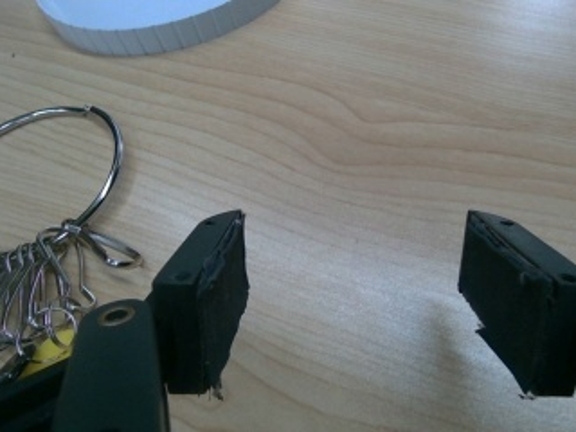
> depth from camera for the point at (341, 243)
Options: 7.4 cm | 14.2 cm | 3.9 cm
14.2 cm
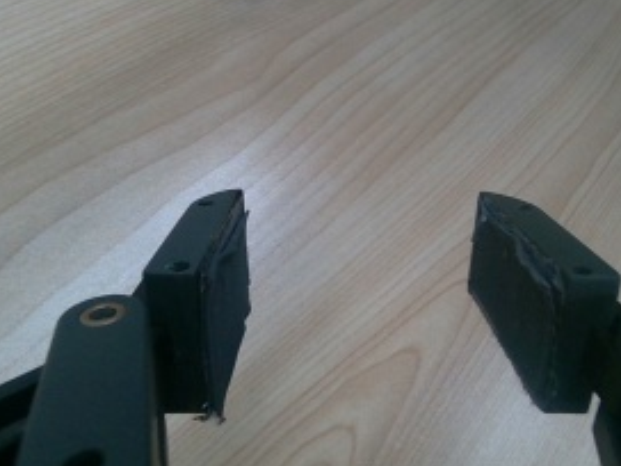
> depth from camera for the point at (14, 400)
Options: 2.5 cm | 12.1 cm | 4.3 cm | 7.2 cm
7.2 cm
